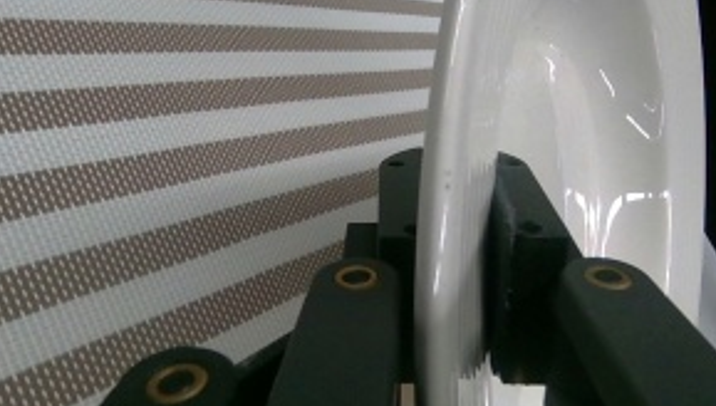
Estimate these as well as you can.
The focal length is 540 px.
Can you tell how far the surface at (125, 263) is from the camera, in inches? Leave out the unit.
5.7
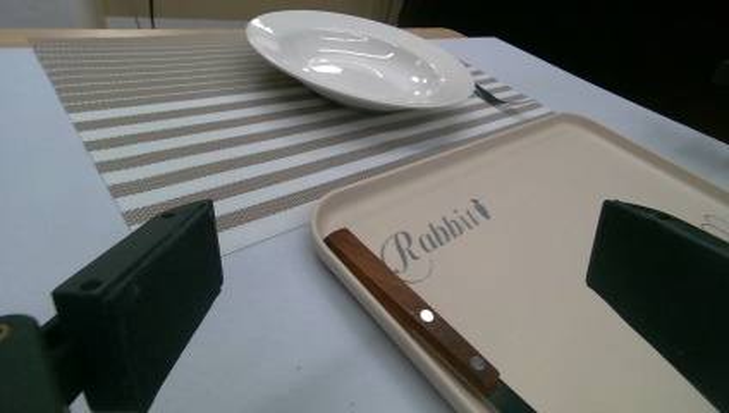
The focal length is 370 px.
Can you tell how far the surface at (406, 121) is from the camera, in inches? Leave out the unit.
13.2
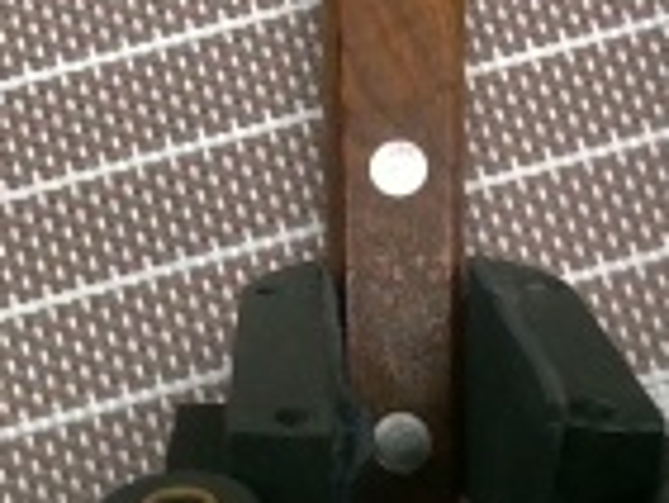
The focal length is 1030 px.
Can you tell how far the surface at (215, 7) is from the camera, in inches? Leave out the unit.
4.7
